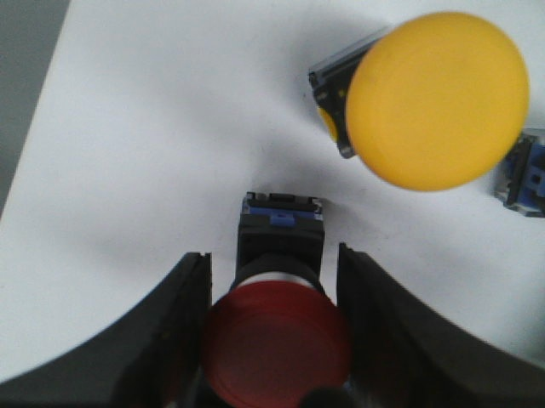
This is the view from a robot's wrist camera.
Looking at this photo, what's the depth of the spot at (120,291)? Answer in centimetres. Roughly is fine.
I'd estimate 19 centimetres.
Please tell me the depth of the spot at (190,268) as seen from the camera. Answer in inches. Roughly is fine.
Its depth is about 4 inches.
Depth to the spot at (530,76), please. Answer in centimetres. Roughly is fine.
It's roughly 16 centimetres from the lens.
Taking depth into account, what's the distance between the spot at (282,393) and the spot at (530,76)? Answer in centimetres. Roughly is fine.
15 centimetres or so.
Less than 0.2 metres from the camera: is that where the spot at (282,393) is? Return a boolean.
true
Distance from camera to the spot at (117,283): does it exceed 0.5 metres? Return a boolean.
false
